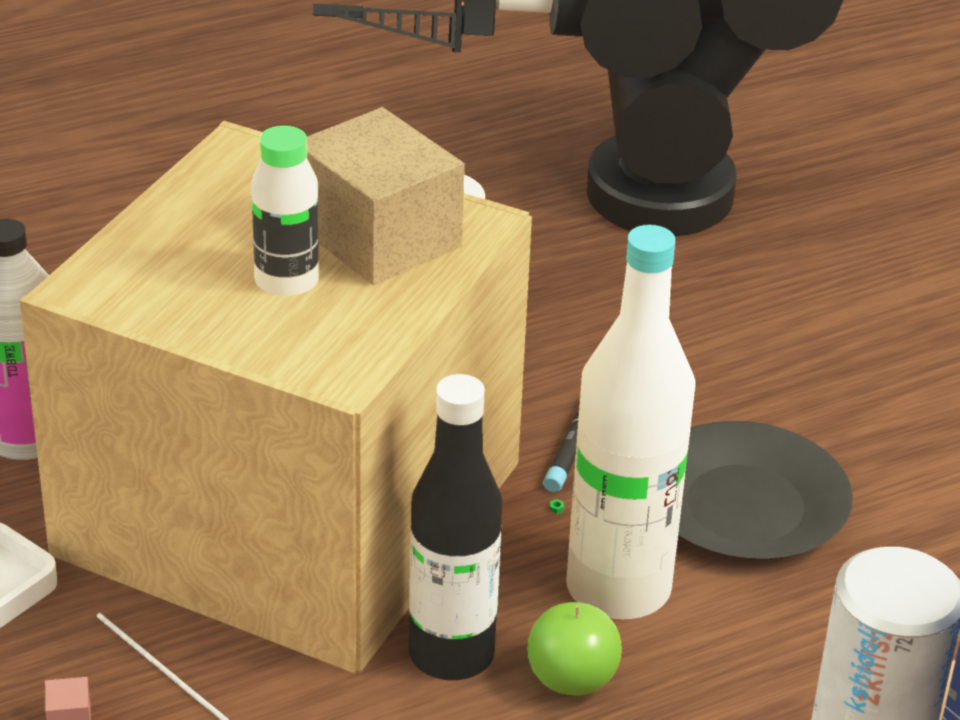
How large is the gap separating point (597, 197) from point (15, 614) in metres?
0.676

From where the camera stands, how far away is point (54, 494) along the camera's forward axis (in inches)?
62.20

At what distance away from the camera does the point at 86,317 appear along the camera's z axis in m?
1.470

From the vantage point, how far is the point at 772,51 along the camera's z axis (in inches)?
87.93

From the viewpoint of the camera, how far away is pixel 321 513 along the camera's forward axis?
4.801ft

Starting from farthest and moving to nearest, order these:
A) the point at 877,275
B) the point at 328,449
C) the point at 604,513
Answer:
1. the point at 877,275
2. the point at 604,513
3. the point at 328,449

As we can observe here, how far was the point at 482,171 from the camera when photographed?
6.703 ft

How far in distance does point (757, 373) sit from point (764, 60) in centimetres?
50.8

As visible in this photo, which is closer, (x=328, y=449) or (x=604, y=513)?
(x=328, y=449)

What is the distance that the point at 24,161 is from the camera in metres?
2.032

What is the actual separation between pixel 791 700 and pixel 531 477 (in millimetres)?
285

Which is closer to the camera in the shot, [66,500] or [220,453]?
[220,453]

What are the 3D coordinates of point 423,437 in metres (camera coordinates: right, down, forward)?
(-0.038, 0.052, 1.515)

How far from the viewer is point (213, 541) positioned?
1.529 meters

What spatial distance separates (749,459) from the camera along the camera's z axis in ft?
5.651

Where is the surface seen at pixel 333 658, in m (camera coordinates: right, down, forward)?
(-0.101, 0.205, 1.540)

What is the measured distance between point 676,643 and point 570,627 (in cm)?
10.8

